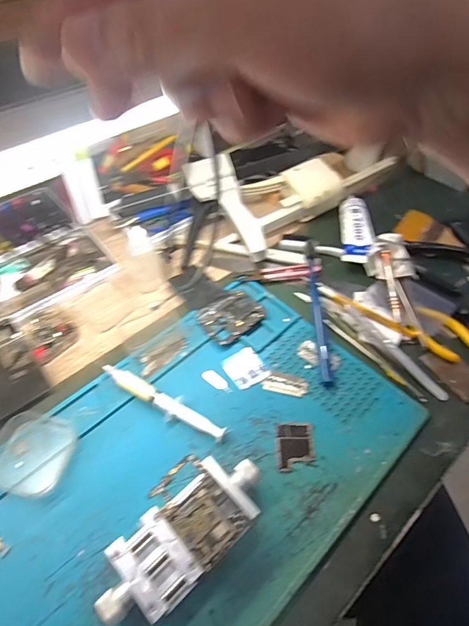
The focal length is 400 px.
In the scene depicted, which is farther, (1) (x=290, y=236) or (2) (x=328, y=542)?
(1) (x=290, y=236)

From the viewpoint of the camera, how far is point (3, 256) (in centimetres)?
47.5

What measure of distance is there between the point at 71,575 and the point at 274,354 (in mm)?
253

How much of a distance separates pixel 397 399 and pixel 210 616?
0.243 meters

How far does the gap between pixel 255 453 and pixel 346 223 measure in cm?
32.0

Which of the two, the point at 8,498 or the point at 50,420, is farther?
the point at 50,420

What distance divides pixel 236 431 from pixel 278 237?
263mm

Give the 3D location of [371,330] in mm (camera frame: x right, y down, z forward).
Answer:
(145, 18, 422)

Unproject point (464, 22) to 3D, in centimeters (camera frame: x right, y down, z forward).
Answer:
(6.1, -7.7, 10.8)

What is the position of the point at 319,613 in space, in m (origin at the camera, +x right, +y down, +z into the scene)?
(0.060, 0.214, 0.282)

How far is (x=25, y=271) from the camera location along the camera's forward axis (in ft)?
1.562

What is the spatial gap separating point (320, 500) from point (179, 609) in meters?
0.132

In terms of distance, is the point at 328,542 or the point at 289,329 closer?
the point at 328,542

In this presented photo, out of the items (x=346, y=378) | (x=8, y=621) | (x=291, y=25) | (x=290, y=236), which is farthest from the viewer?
(x=290, y=236)

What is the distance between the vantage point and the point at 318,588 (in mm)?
290

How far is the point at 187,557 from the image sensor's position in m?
0.272

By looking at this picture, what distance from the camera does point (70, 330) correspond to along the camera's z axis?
1.404 ft

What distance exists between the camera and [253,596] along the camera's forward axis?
28.4 centimetres

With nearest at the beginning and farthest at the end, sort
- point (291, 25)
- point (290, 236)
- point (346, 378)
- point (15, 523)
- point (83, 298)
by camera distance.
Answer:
point (291, 25), point (15, 523), point (346, 378), point (83, 298), point (290, 236)

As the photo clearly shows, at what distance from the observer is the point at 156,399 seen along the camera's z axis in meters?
0.362

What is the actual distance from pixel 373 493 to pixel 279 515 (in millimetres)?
82

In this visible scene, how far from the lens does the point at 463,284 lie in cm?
48.0

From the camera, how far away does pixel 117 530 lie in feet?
1.010
